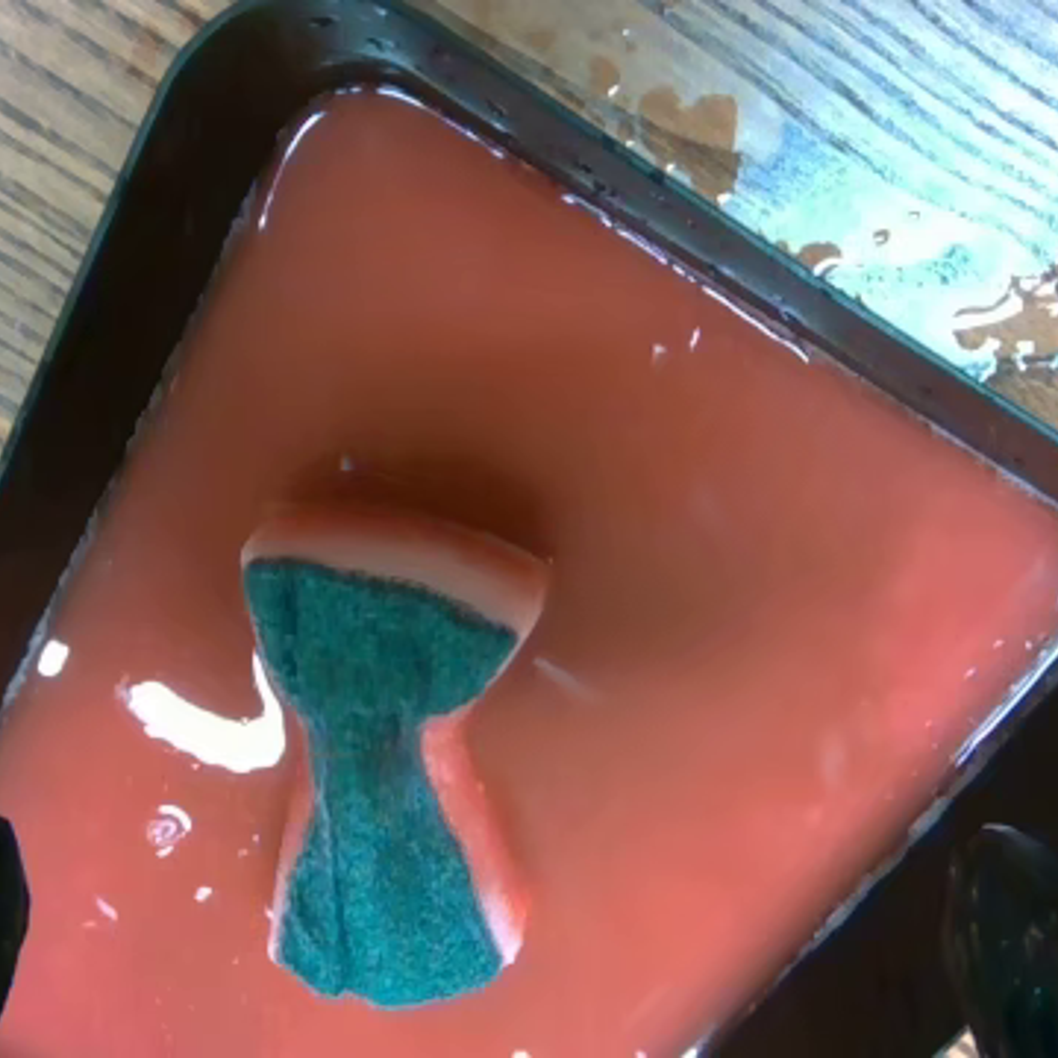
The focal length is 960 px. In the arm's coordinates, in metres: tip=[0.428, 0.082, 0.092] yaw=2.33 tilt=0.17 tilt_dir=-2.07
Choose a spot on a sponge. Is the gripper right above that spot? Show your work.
Sponge: at (398, 601)
Where the gripper would land: (504, 612)
Offset right in the image: about -0.018 m
Offset up in the image: about 0.002 m
Image right, in the arm's axes = (cos(yaw), sin(yaw)) = (cos(2.33), sin(2.33)) = (-0.688, 0.725)
Image up, in the arm's axes = (-sin(yaw), cos(yaw)) = (-0.725, -0.688)
Move = offset right * image right + offset up * image up = -0.018 * (-0.688, 0.725) + 0.002 * (-0.725, -0.688) = (0.011, -0.014) m
Goal = tip + move = (0.428, 0.082) + (0.011, -0.014) = (0.439, 0.068) m
Length of the move = sqrt(0.011^2 + (-0.014)^2) = 0.018 m
Lined up (within 0.02 m)? 0.018 < 0.02, so yes
